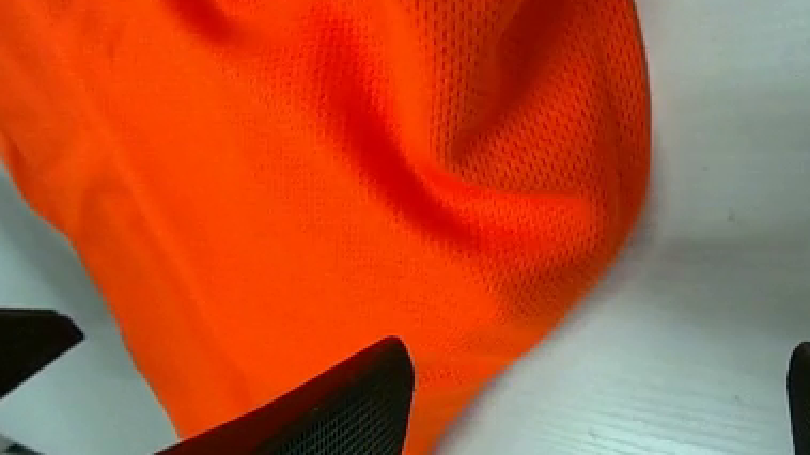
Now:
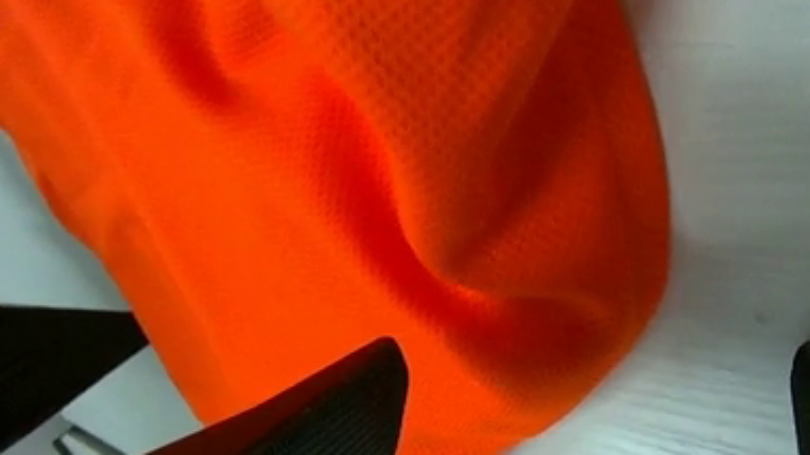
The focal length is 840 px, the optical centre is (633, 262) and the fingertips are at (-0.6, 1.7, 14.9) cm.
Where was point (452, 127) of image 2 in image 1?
[466, 4]
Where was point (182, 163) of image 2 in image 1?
[174, 112]
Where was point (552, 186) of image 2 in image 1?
[545, 85]
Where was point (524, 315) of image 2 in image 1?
[520, 215]
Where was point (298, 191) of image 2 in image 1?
[298, 115]
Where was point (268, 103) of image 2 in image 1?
[267, 36]
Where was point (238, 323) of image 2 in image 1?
[222, 275]
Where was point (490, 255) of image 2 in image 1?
[489, 146]
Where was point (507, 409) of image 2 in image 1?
[500, 318]
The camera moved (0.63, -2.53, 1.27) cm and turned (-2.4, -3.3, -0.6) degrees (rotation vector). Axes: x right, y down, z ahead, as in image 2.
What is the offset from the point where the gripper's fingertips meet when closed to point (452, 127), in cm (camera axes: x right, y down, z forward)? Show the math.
In image 1: (466, 4)
Lens distortion: small
Corrected for the turn = (466, 4) rotated by (2.4, 3.3, 0.6) degrees = (517, -34)
Disparity in y = -34 - 127 = -161 px
Pixels from centre = -34 - 262 = -296 px
Depth = (focal length × move down - pixels from centre × move ahead) / disparity = (840 × (-2.53) - (-296) × 1.27) / (-161) = (-2125.2 - (-375.92)) / (-161) = -1749.28 / (-161) = 10.9 cm
Right of the camera = (x - centre x) × depth / focal length = (452 - 633) × 10.9 / 840 = -2.3 cm
Down from the camera = (y - centre y) × depth / focal length = (127 - 262) × 10.9 / 840 = -1.8 cm
Offset = (right, down, depth) - fingertips = (-2.3, -1.8, 10.9) - (-0.6, 1.7, 14.9) = (-1.7, -3.5, -4.0) cm
Between the fingers? no
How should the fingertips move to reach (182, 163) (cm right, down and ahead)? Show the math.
In image 1: (174, 112)
Lens distortion: small
Corrected for the turn = (174, 112) rotated by (2.4, 3.3, 0.6) degrees = (233, 76)
Disparity in y = 76 - 163 = -87 px
Pixels from centre = 76 - 262 = -186 px
Depth = (focal length × move down - pixels from centre × move ahead) / disparity = (840 × (-2.53) - (-186) × 1.27) / (-87) = (-2125.2 - (-236.22)) / (-87) = -1888.98 / (-87) = 21.7 cm
Right of the camera ≈ -11.8 cm
Down from the camera ≈ -2.6 cm
Offset = (right, down, depth) - fingertips = (-11.8, -2.6, 21.7) - (-0.6, 1.7, 14.9) = (-11.2, -4.3, 6.8) cm
Between the fingers? no
